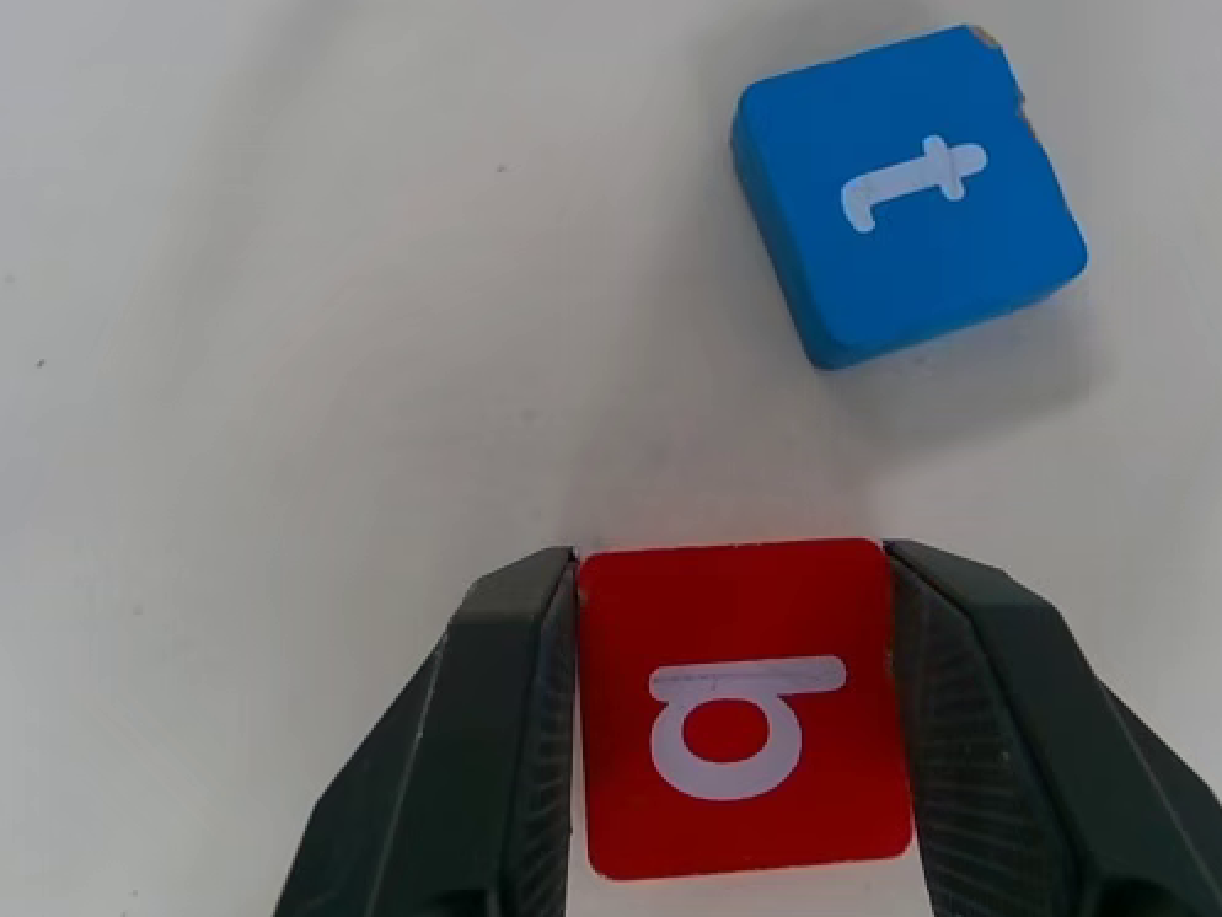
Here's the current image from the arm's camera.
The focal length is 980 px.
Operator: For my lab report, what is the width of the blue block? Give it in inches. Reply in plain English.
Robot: A gripper closing on the blue block needs an opening of about 1.2 inches.
